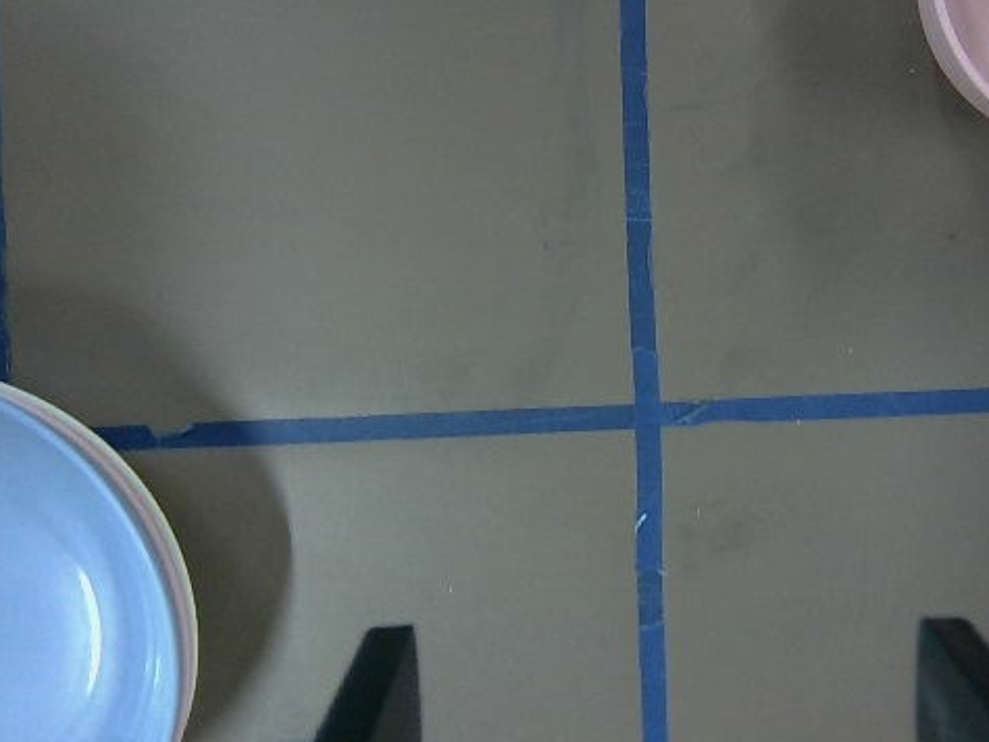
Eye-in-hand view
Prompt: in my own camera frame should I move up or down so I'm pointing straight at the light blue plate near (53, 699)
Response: down

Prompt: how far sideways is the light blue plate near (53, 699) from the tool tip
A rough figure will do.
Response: 216 mm to the left

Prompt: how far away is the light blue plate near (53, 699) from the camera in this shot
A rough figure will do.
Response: around 364 mm

